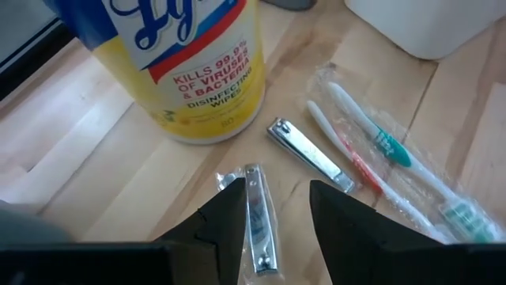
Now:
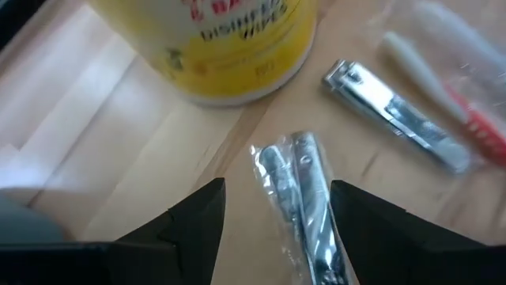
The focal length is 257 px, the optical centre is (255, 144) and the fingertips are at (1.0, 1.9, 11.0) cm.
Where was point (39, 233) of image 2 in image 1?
[52, 234]
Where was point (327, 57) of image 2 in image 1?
[271, 114]
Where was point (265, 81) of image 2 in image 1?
[227, 130]
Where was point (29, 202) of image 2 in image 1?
[38, 211]
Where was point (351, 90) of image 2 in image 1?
[284, 138]
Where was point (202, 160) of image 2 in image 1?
[180, 182]
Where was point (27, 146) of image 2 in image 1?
[35, 168]
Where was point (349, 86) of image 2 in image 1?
[282, 135]
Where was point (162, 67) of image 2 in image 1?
[158, 118]
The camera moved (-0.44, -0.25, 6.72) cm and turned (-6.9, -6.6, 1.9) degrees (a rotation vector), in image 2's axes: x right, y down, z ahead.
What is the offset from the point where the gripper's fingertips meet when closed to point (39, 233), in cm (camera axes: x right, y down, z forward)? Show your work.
Match in image 1: (52, 234)
Lens distortion: small
With the camera's turn undone = (52, 234) rotated by (6.9, 6.6, -1.9) degrees = (104, 201)
Disparity in x = 104 - 39 = 65 px
Pixels from centre = 104 - 255 = -151 px
Depth = (focal length * move right - pixels from centre * move ahead) / disparity = (257 * (-0.44) - (-151) * 6.72) / 65 = (-113.08 - (-1014.72)) / 65 = 901.64 / 65 = 13.9 cm
Right of the camera = (x - centre x) * depth / focal length = (39 - 255) * 13.9 / 257 = -11.7 cm
Down from the camera = (y - centre y) * depth / focal length = (233 - 144) * 13.9 / 257 = 4.8 cm
From the fingertips = (right, down, depth) - fingertips = (-11.7, 4.8, 13.9) - (1.0, 1.9, 11.0) = (-12.7, 2.9, 2.9) cm
Is that point where the fingertips would close? no
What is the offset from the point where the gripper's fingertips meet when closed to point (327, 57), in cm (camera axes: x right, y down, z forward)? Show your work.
Match in image 1: (271, 114)
Lens distortion: small
With the camera's turn undone = (271, 114) rotated by (6.9, 6.6, -1.9) degrees = (300, 80)
Disparity in x = 300 - 327 = -27 px
Pixels from centre = 300 - 255 = 45 px
Depth = (focal length * move right - pixels from centre * move ahead) / disparity = (257 * (-0.44) - 45 * 6.72) / (-27) = (-113.08 - 302.4) / (-27) = -415.48 / (-27) = 15.4 cm
Right of the camera = (x - centre x) * depth / focal length = (327 - 255) * 15.4 / 257 = 4.3 cm
Down from the camera = (y - centre y) * depth / focal length = (57 - 144) * 15.4 / 257 = -5.2 cm
From the fingertips = (right, down, depth) - fingertips = (4.3, -5.2, 15.4) - (1.0, 1.9, 11.0) = (3.3, -7.1, 4.4) cm
Is that point where the fingertips would close? no
